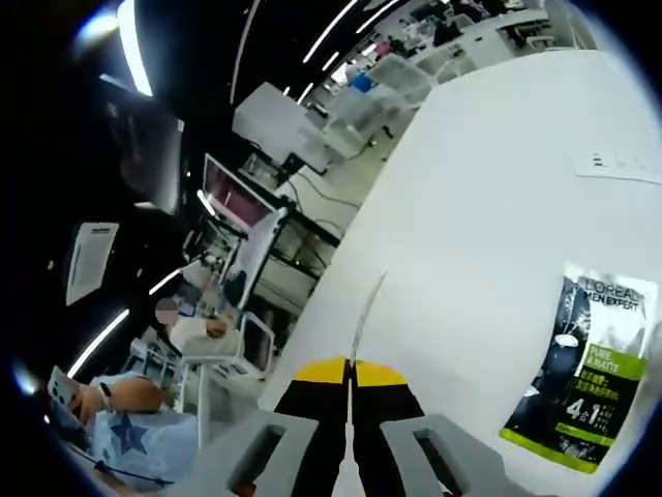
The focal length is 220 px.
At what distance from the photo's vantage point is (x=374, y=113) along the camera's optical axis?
2056 millimetres

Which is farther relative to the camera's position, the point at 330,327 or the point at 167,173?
the point at 167,173

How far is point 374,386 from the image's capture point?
0.08 meters

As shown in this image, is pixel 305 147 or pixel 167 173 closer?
pixel 167 173

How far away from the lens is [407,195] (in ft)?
1.27

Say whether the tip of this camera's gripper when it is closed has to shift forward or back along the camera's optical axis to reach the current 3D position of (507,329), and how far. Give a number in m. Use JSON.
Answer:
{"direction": "forward", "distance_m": 0.023}

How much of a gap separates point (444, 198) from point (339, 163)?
3896mm

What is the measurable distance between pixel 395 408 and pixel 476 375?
143 millimetres

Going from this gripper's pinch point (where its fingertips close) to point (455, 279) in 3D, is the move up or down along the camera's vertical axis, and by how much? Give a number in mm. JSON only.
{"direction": "up", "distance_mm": 33}

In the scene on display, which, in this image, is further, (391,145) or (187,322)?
(391,145)

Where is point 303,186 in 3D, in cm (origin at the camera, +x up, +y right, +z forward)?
(63.0, -36.1, 180.4)

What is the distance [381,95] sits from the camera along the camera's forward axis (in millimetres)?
1849

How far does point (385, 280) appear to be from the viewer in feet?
1.04

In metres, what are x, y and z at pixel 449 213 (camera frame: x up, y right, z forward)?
(0.065, 0.148, 0.282)

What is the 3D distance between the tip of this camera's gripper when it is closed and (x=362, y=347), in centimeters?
16.6

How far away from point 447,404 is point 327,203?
6.260 ft

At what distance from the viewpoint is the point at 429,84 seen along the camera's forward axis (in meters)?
1.09

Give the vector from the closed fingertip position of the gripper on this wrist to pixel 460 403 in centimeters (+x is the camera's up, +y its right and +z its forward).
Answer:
(-7.5, 9.3, 1.9)

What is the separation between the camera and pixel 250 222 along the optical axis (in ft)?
2.06

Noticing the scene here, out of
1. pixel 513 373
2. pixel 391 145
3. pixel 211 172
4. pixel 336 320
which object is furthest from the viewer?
pixel 391 145

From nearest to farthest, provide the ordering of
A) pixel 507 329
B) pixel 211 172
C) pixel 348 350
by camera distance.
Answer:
pixel 507 329 → pixel 348 350 → pixel 211 172

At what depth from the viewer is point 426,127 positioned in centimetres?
47.2

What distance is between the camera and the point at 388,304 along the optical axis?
0.944 feet

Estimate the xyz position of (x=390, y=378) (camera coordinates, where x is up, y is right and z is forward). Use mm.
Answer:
(-54, 20, 87)

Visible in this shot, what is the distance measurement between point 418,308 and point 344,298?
0.15 meters

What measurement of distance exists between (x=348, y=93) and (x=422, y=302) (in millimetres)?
2614

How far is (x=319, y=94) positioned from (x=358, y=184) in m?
3.25
